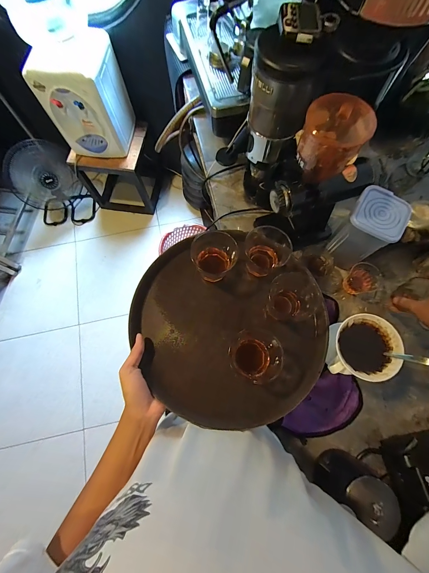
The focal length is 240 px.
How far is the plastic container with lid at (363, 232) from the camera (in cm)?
59.4
